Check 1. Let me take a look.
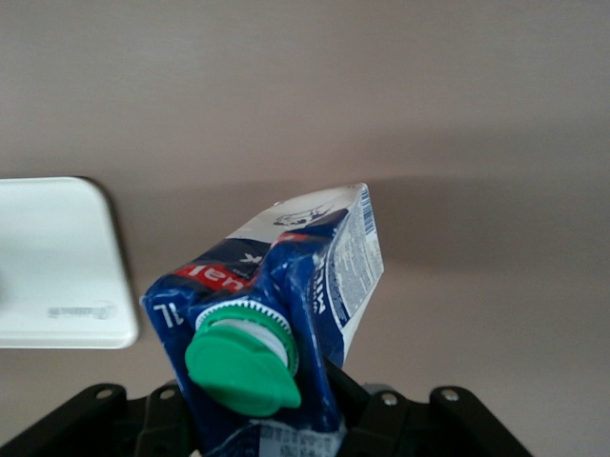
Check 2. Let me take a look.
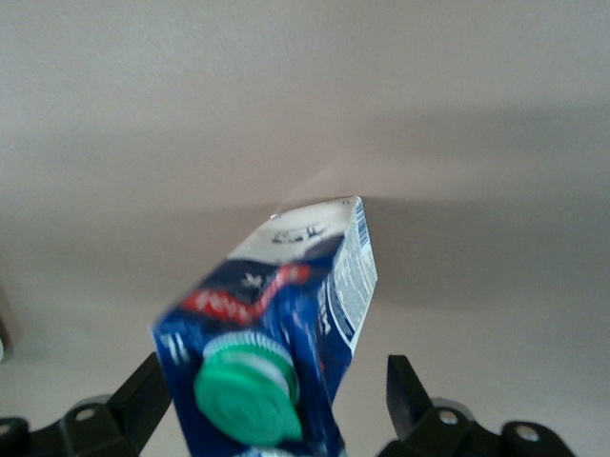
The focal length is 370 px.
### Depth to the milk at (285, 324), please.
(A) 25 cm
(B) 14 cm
(B) 14 cm

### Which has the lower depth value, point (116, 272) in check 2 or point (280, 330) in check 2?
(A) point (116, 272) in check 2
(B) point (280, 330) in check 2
(B) point (280, 330) in check 2

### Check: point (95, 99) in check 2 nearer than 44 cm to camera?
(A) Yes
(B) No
(A) Yes

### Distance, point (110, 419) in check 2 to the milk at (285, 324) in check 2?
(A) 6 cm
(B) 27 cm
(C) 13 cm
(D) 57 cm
(A) 6 cm

